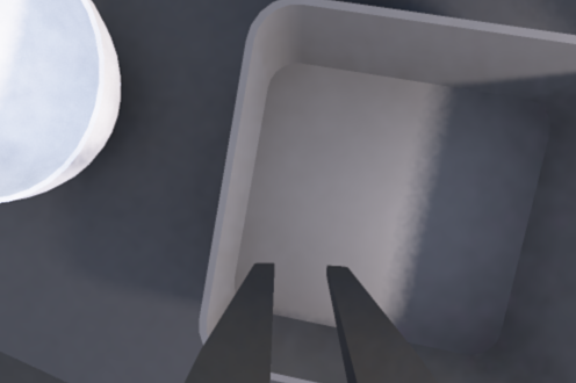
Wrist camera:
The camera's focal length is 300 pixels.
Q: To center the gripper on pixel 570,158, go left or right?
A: In the photo, pixel 570,158 is found to the right of the gripper.
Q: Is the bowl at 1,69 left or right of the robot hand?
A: Relative to the gripper, the bowl at 1,69 is on the left.
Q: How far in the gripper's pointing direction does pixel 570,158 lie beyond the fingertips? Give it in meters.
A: Counting only the direction the gripper points, pixel 570,158 is ahead of the jaw tips by 0.099 m.
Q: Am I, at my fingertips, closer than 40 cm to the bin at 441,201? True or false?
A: True.
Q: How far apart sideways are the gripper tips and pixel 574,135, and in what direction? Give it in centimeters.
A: Relative to the jaws, the side-to-side position of pixel 574,135 is 18.4 cm right.
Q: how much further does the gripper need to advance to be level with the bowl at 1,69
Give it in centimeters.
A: The bowl at 1,69 lies ahead of the gripper tips, along the gripper axis, by 16.1 cm.
